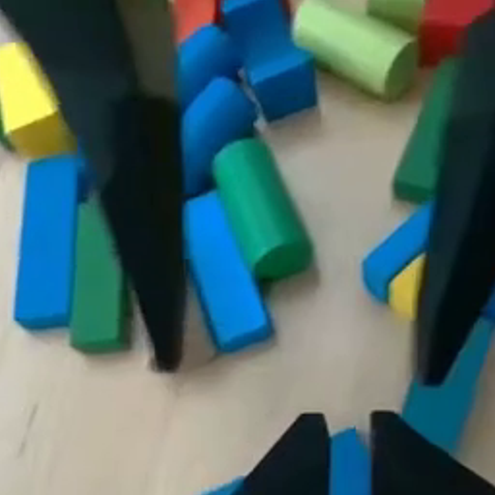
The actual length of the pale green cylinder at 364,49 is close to 6.7 centimeters.
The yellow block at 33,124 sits 31.3 centimeters from the camera.
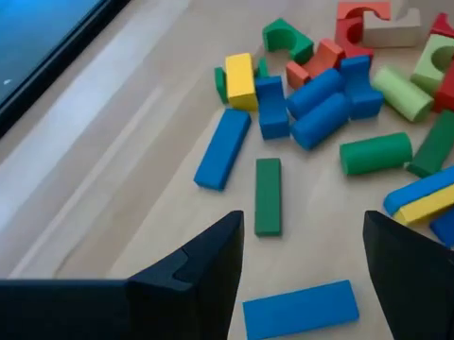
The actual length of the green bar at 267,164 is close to 7.5 centimeters.
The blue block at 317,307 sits 24.4 centimeters from the camera.
